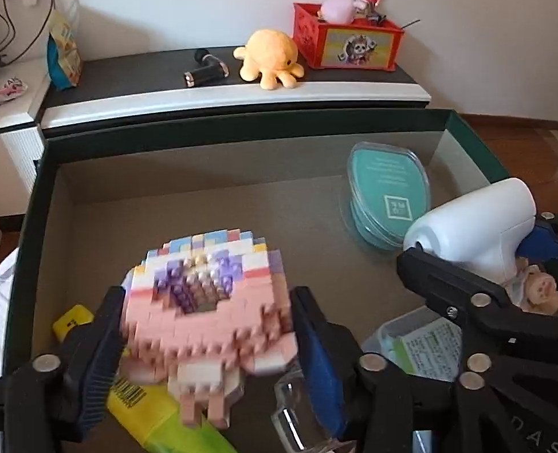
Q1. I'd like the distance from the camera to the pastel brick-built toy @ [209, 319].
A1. ~9.6 cm

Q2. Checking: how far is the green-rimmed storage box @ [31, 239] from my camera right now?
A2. ~13.1 cm

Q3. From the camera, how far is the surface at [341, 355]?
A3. ~8.3 cm

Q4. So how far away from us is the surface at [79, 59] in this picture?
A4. ~93.6 cm

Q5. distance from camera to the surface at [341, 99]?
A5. ~95.3 cm

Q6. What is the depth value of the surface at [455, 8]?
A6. ~120.6 cm

